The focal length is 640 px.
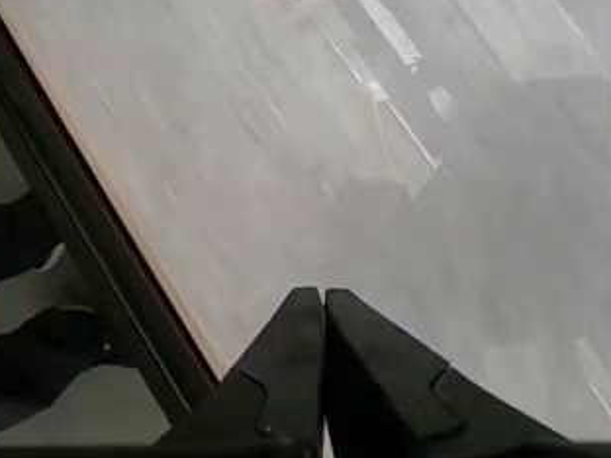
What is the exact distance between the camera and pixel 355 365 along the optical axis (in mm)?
80

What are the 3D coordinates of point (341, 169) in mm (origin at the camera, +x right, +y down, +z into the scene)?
(9, -15, 161)

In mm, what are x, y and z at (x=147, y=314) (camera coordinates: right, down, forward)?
(-47, 25, 186)

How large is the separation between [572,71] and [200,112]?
0.093 meters

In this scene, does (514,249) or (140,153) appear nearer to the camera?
(514,249)

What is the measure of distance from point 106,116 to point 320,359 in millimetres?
129

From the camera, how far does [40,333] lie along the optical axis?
1132mm

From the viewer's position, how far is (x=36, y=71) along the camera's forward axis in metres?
0.187

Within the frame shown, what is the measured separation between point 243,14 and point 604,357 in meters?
0.120

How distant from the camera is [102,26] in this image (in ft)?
0.582

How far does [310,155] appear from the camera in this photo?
16.3 cm

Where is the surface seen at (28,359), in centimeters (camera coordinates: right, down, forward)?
(-47.8, 22.4, 107.5)

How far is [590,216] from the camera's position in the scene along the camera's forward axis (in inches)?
5.69

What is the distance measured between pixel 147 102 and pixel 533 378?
0.405 ft

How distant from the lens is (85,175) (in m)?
0.187

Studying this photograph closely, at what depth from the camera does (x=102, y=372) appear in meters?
1.177

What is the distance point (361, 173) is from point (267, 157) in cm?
2.6

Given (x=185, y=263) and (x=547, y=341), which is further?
(x=185, y=263)

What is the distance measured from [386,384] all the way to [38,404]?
1150 millimetres

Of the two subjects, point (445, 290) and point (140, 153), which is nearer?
point (445, 290)

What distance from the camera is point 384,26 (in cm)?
15.2
